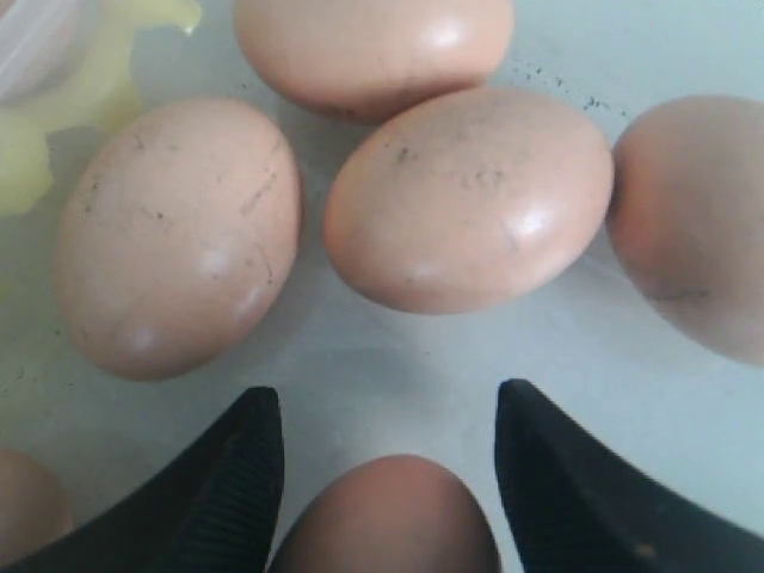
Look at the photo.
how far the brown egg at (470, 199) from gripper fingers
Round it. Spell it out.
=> Five centimetres.
